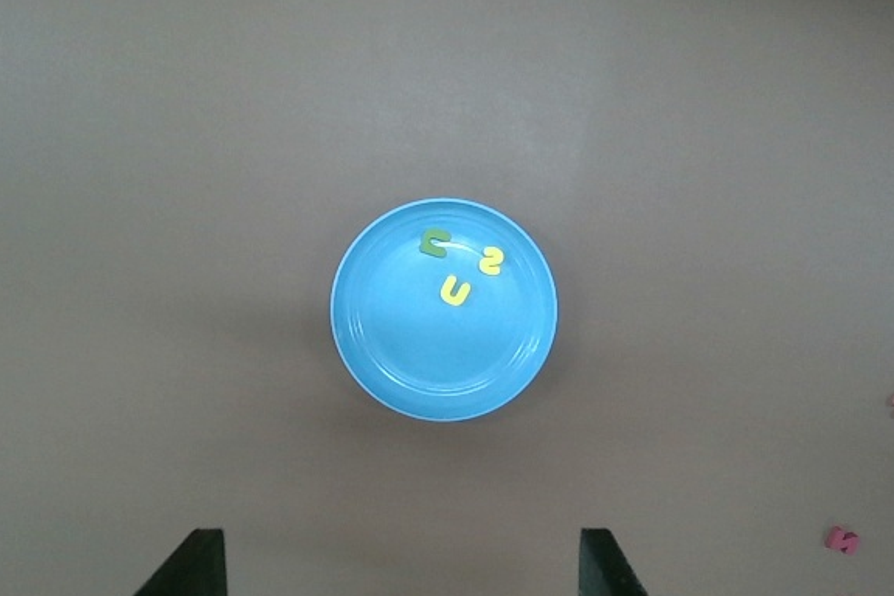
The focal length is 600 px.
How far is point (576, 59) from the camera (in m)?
0.514
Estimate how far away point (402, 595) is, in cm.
60.0
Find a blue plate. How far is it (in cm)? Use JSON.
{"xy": [443, 295], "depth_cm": 54.1}
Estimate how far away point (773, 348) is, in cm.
55.6
